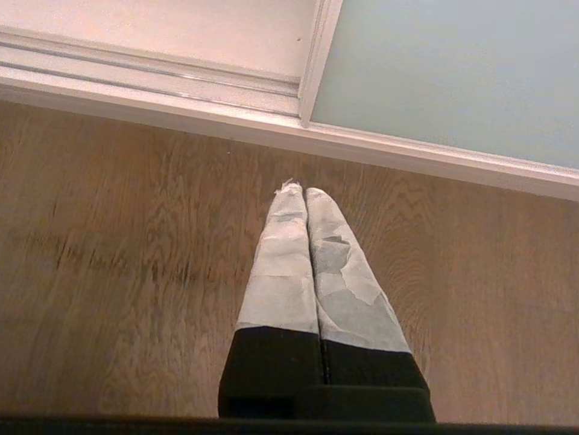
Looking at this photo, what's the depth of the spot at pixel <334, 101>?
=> 63.3 cm
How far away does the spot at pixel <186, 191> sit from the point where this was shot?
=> 73.3 cm
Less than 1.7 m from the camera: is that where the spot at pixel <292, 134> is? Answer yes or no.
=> Yes
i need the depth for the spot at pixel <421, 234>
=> 76.6 cm
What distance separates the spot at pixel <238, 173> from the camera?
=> 75.7 cm
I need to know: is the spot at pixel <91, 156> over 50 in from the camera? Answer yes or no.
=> No
